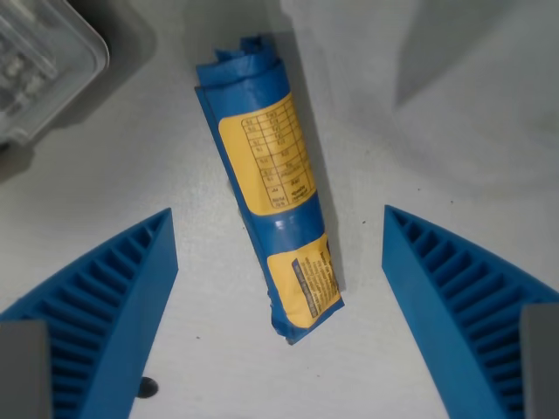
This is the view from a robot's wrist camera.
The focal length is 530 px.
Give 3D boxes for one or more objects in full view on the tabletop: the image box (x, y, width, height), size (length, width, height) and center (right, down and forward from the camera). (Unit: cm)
1. blue rolled plastic packet: [196, 37, 147, 306]; [14.6, 3.8, 2.8]; [-0.1, -0.5, 25.4] cm

